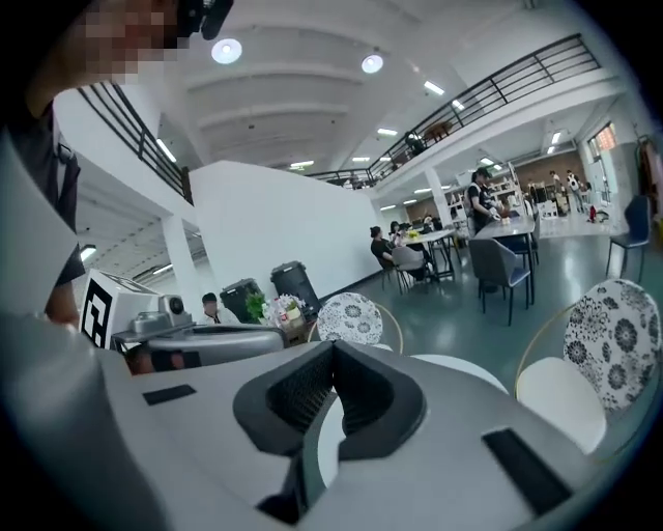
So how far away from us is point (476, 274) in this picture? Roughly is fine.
115 cm
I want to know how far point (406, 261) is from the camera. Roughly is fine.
226 cm
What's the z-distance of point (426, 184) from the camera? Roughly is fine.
452 cm
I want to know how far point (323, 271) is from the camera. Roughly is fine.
311 cm
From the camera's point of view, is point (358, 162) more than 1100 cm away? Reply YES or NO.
NO
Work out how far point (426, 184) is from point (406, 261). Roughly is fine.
408 cm
